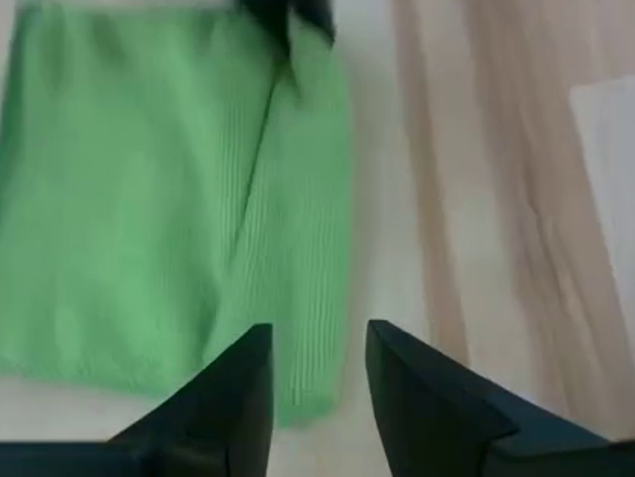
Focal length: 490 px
Based on this photo, what's the distance between the surface at (398, 310) and the surface at (567, 240), in inches? Format: JSON Answer: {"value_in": 2.3}
Looking at this photo, what's the depth of the surface at (414, 406), in inches? Format: JSON Answer: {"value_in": 3.1}
Is the surface at (428, 320) at less than 3 in from the camera? Format: JSON Answer: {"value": false}
